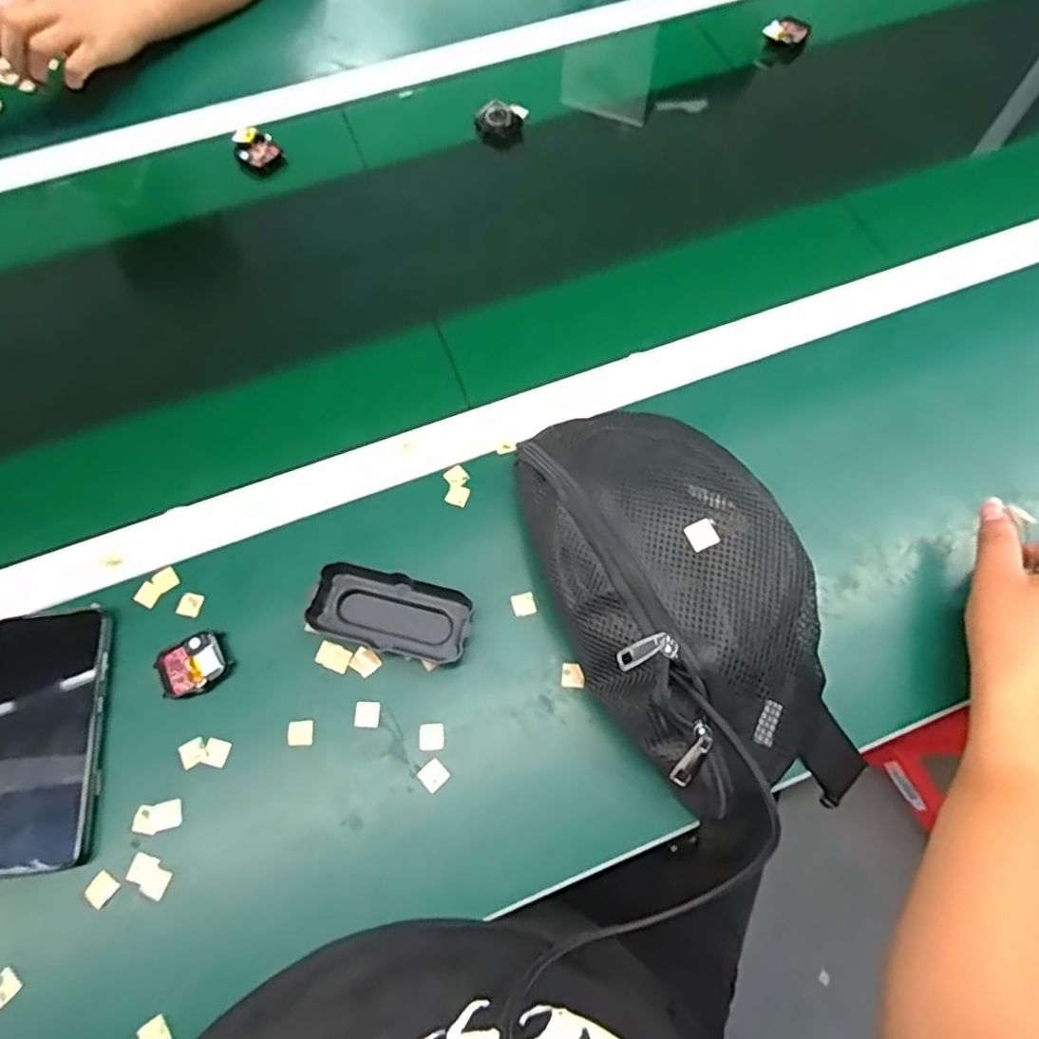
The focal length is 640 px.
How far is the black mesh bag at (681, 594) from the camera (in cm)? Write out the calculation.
Edge pixels: (572, 420), (726, 818)
Physical span ≈ 27.6 cm
Span in the image = √((726 − 572)² + (818 − 420)²) = 427 px
Distance = focal length × physical span ÷ span in the image = 640 × 27.6 ÷ 427 = 41.4 cm
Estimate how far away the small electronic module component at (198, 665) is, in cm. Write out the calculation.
Edge pixels: (160, 683), (228, 654)
Physical span ≈ 5.1 cm
Span in the image = √((228 − 160)² + (683 − 654)²) = 74 px
Distance = focal length × physical span ÷ span in the image = 640 × 5.1 ÷ 74 = 44.1 cm
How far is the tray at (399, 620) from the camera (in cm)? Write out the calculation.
Edge pixels: (313, 593), (469, 634)
Physical span ≈ 11.2 cm
Span in the image = √((469 − 313)² + (634 − 593)²) = 161 px
Distance = focal length × physical span ÷ span in the image = 640 × 11.2 ÷ 161 = 44.5 cm
